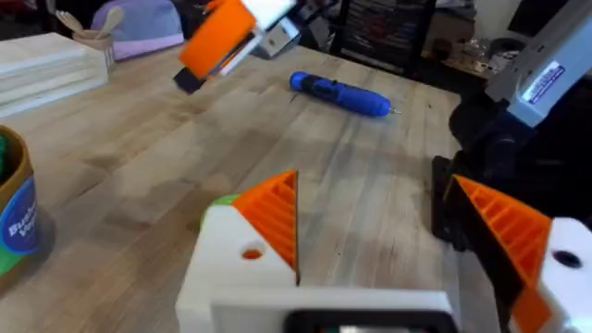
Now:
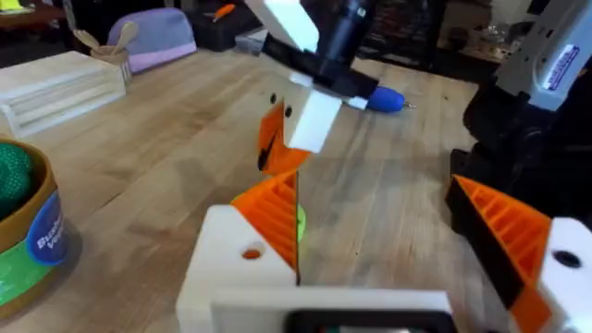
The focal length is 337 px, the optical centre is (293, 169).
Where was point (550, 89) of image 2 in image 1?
[530, 101]
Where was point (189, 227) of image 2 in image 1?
[171, 220]
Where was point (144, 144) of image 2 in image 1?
[126, 134]
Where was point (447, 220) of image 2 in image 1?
[427, 224]
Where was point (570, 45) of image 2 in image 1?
[556, 63]
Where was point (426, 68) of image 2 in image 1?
[410, 76]
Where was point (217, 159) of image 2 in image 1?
[202, 153]
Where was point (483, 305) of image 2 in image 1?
[459, 308]
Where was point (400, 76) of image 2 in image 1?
[386, 81]
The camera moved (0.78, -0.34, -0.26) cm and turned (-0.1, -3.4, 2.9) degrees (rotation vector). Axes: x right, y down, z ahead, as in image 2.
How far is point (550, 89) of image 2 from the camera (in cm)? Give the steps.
In image 1: (530, 101)
Lens distortion: small
Corrected for the turn = (530, 101) rotated by (0.1, 3.4, -2.9) degrees = (557, 84)
Parallax in x = 557 - 550 = 7 px, too small to triangulate
Estimated depth ≈ 33.6 cm
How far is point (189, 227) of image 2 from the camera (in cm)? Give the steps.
In image 1: (171, 220)
Lens distortion: small
Corrected for the turn = (171, 220) rotated by (0.1, 3.4, -2.9) degrees = (196, 224)
Parallax in x = 196 - 189 = 7 px, too small to triangulate
Estimated depth ≈ 37.7 cm
